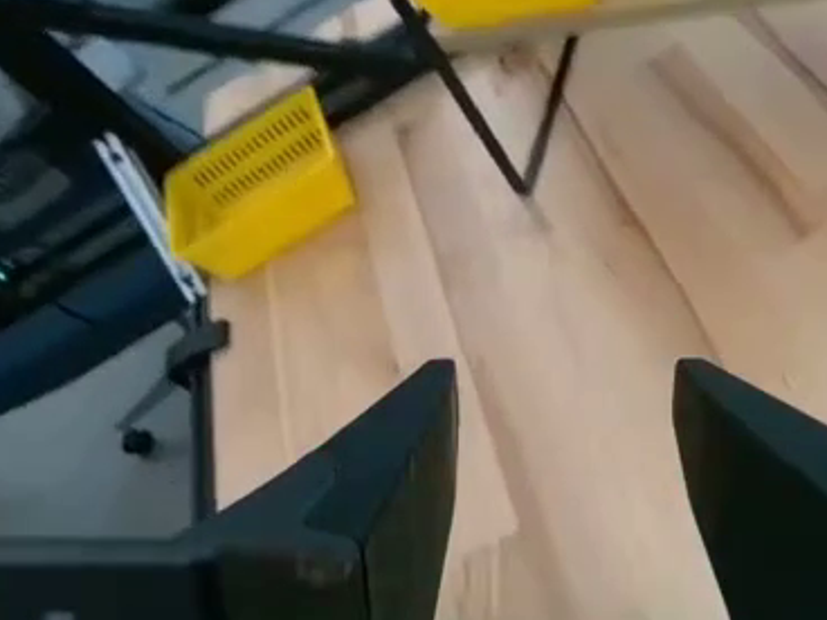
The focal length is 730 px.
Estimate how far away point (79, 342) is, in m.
1.17
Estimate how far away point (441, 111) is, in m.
0.62
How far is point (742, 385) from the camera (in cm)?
9.4
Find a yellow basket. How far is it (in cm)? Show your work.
Position in the image: (239, 230)
Endpoints: (171, 242), (333, 144)
Size in pixels = √((333 − 171)² + (242 − 144)²) = 189 px
Real size ≈ 15.6 cm
Distance = focal length × real size / size in pixels = 730 × 15.6 / 189 = 60.3 cm
